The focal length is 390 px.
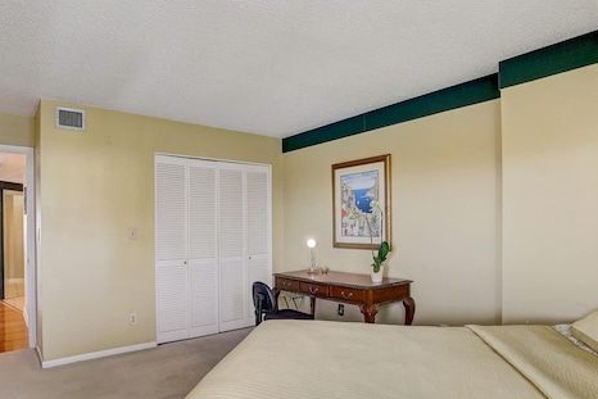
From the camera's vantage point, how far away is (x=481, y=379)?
151 centimetres

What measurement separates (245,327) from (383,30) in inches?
146

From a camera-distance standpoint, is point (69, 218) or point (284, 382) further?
point (69, 218)

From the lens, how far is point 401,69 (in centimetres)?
309

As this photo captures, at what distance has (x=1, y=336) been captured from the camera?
4347 mm

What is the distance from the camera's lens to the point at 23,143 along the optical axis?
3942 millimetres

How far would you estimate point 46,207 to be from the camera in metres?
3.44

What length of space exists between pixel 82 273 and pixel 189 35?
2.54 m

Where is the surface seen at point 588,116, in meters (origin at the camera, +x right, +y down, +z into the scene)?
(1.76, -0.50, 2.58)

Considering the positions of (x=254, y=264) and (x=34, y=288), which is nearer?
(x=34, y=288)

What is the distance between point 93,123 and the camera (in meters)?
3.76

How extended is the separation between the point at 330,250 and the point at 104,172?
8.41 feet

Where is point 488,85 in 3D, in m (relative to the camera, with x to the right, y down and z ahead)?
(1.46, -0.88, 3.25)

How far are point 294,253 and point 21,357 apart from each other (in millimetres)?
3177

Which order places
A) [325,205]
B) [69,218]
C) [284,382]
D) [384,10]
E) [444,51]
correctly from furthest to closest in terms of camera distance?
1. [325,205]
2. [69,218]
3. [444,51]
4. [384,10]
5. [284,382]

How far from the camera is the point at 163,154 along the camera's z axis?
4.25 meters

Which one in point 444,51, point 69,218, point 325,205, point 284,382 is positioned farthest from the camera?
point 325,205

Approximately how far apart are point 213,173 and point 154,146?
2.51ft

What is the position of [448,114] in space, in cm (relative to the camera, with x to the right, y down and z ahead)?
(127, -72, 352)

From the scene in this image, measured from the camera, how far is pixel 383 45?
8.73 ft

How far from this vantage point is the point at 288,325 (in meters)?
2.17

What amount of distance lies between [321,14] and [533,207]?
1863mm

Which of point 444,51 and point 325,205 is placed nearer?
point 444,51
